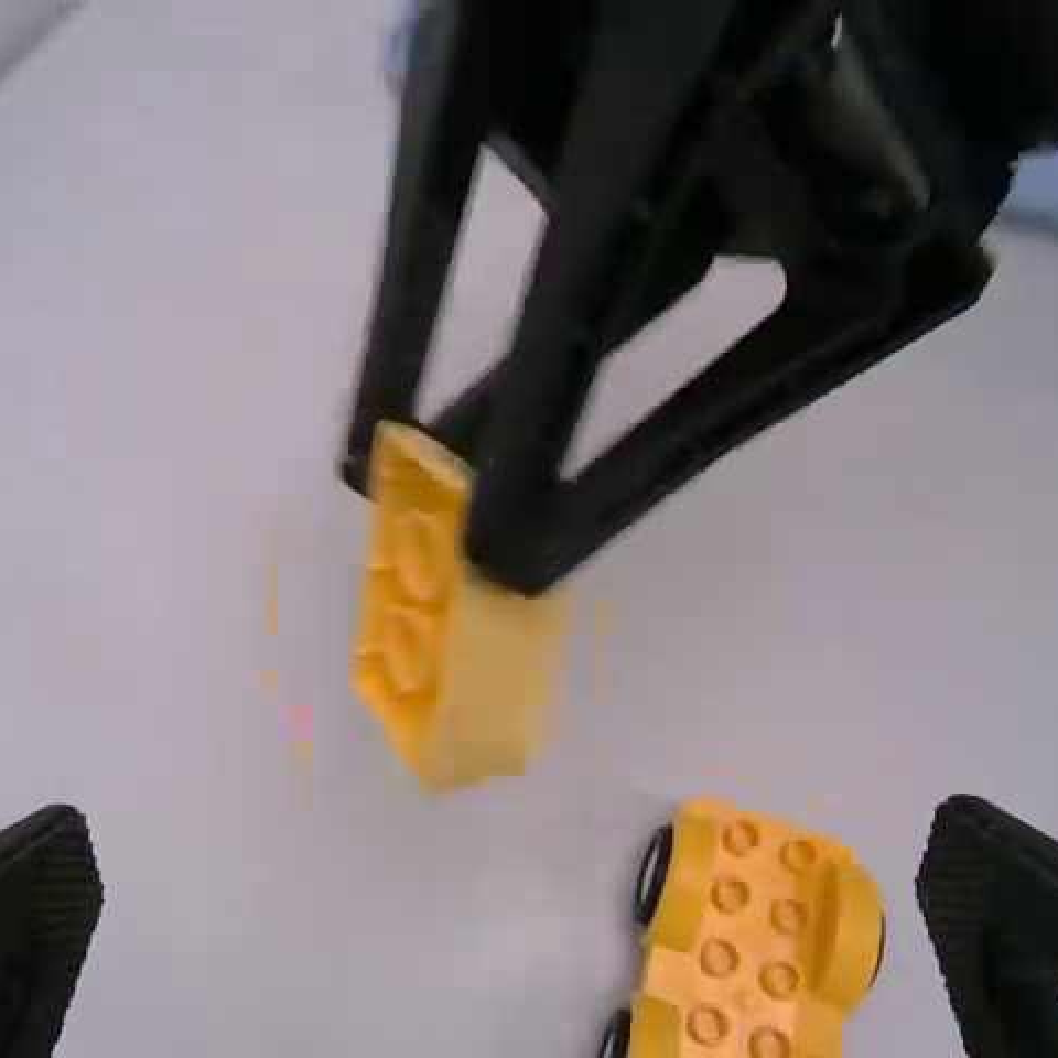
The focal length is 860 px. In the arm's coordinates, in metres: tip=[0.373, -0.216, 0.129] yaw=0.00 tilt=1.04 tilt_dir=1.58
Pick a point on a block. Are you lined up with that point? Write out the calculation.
Block: pixel (448, 620)
Going straight down, the gripper lands at: (520, 995)
Error right in the picture ≈ -0.008 m
Error up in the picture ≈ 0.031 m
Picture right, in the arm's axes = (cos(yaw), sin(yaw)) = (cos(0.00), sin(0.00)) = (1.000, 0.000)
Picture up, in the arm's axes = (-sin(yaw), cos(yaw)) = (0.000, 1.000)
Move = error right × picture right + error up × picture up = -0.008 × (1.000, 0.000) + 0.031 × (0.000, 1.000) = (-0.008, 0.031) m
New position = tip + move = (0.373, -0.216) + (-0.008, 0.031) = (0.365, -0.185) m
Length of the move = √((-0.008)² + 0.031²) = 0.032 m
Lined up (within 0.02 m)? 0.032 ≥ 0.02, so no
